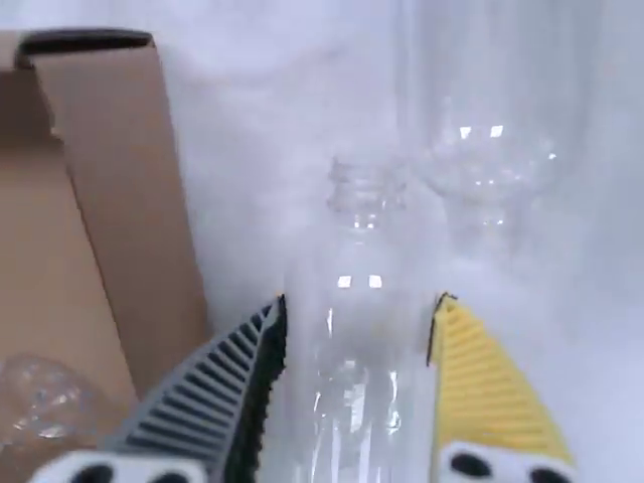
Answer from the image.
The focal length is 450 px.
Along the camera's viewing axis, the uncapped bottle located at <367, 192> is 13.9 cm out.
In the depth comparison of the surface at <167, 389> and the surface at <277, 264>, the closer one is the surface at <167, 389>.
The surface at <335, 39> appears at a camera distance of 12.4 cm.
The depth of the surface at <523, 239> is 14.3 cm.
